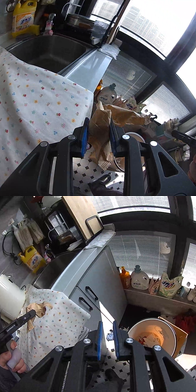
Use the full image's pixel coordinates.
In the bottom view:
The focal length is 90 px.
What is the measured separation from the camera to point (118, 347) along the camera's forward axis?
70 millimetres

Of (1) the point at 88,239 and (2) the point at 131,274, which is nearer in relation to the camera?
(1) the point at 88,239

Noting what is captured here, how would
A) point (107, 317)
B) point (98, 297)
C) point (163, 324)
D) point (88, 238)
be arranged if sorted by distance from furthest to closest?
point (107, 317), point (98, 297), point (88, 238), point (163, 324)

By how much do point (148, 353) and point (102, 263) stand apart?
1.625ft

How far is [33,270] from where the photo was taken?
59.8 cm

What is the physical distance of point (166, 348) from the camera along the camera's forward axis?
0.32 meters

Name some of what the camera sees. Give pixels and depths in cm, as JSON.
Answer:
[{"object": "bin", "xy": [152, 331], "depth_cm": 46.7}]

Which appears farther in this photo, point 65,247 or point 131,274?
point 131,274

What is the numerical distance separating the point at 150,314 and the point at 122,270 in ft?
2.12

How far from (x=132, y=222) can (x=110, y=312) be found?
26.41 inches

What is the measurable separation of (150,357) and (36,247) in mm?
895

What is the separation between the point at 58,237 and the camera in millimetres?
501

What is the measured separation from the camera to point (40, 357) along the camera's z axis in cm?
23.4

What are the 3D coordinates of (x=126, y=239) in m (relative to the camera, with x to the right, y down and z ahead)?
(0.193, -0.389, 0.557)

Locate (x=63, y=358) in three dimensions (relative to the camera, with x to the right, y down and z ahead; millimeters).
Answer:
(-29, 51, 57)

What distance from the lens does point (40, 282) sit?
0.59 meters

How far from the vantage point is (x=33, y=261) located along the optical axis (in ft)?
1.88

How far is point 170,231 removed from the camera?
320 mm
